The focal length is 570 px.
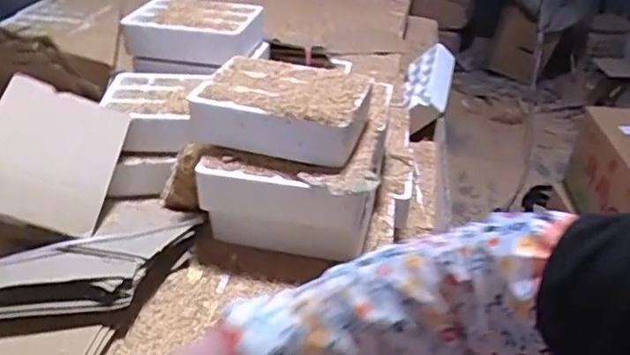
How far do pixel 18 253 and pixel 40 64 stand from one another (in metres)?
0.30

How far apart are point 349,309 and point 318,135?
1.563 feet

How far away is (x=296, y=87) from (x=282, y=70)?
91 mm

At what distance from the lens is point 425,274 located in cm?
36.3

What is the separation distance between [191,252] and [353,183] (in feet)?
0.96

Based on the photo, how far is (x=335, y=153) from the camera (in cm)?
84.2

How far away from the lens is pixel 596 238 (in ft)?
0.97

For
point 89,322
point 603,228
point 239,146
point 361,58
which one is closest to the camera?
point 603,228

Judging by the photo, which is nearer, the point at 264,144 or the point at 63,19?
the point at 264,144

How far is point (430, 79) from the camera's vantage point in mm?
1733

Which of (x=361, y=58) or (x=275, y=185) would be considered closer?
(x=275, y=185)

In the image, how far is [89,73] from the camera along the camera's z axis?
3.425ft

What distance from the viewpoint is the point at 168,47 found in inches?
46.25

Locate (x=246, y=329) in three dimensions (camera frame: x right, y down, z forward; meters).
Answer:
(-0.040, 0.090, 0.338)

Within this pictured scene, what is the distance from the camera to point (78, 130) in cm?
92.0

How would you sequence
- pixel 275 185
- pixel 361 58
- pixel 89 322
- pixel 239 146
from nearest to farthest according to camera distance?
pixel 89 322, pixel 275 185, pixel 239 146, pixel 361 58

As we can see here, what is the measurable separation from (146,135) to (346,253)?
0.41 meters

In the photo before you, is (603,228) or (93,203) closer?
(603,228)

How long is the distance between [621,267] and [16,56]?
0.93 meters

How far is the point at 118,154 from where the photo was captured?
96.6cm

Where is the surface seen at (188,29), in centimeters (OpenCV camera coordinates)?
(-25.4, -29.6, 114.8)

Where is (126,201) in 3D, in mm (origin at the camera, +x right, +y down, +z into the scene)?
(-330, 43, 1006)

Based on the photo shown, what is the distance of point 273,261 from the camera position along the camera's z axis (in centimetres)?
92.0
